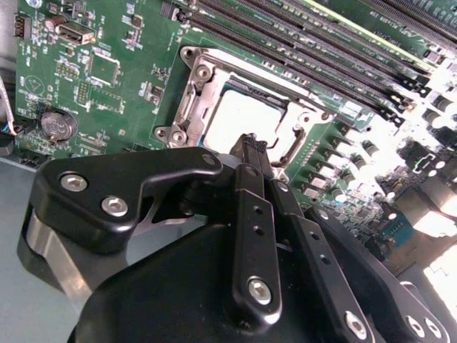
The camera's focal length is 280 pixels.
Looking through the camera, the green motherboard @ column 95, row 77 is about 175 mm away.
